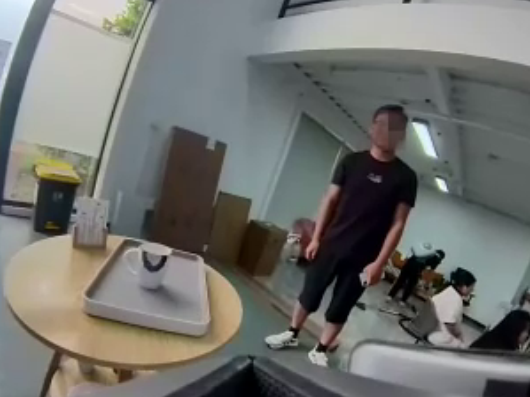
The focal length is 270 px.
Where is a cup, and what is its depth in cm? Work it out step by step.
Location: (146, 259)
Edge pixels: (147, 243), (147, 288)
Size in the image = 288 − 243 = 45 px
Physical size ≈ 10.3 cm
Distance = focal length × physical size / size in the image = 270 × 10.3 / 45 = 61.8 cm
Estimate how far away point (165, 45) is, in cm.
225.5
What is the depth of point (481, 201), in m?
4.452
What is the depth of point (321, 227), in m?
1.595
